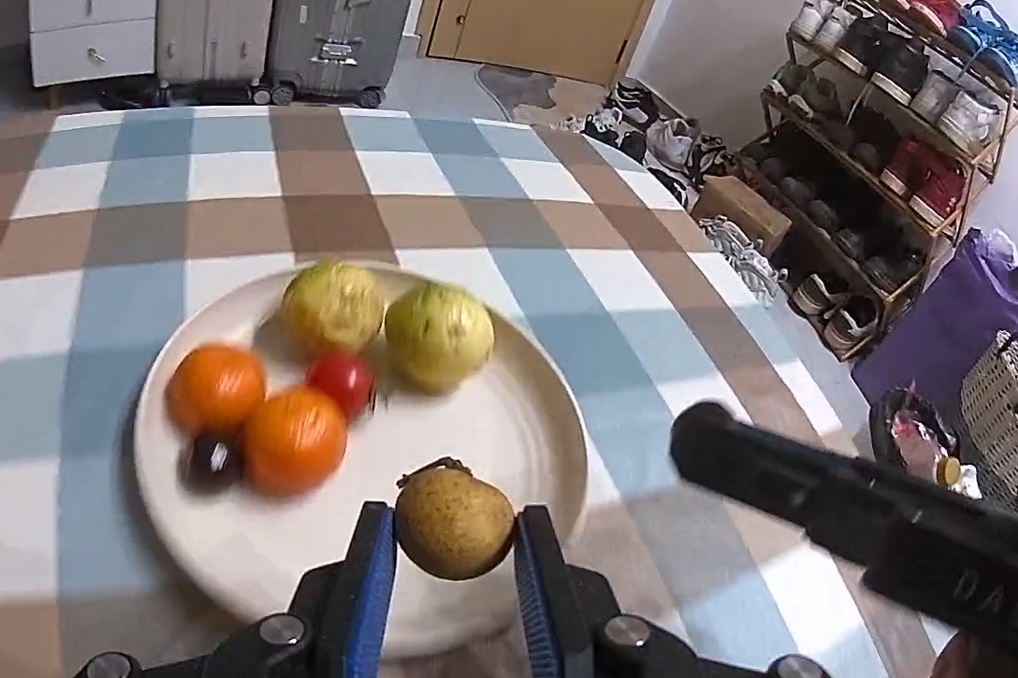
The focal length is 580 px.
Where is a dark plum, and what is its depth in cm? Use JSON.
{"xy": [212, 462], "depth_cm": 21.2}
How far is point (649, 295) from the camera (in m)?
0.404
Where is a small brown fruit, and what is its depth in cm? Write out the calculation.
Position in the image: (456, 530)
Endpoints: (398, 486), (503, 559)
Size in the image = √((503 - 398)² + (559 - 486)²) = 128 px
Real size ≈ 2.8 cm
Distance from the camera = focal length × real size / size in the image = 580 × 2.8 / 128 = 12.7 cm
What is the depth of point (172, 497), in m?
0.201
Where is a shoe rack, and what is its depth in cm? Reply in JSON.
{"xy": [891, 95], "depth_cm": 98.1}
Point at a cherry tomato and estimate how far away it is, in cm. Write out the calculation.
Position in the image: (341, 381)
Endpoints: (318, 357), (371, 401)
Size in the image = √((371 - 318)² + (401 - 357)²) = 69 px
Real size ≈ 3.1 cm
Distance from the camera = focal length × real size / size in the image = 580 × 3.1 / 69 = 26.1 cm
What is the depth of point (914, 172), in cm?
101.6
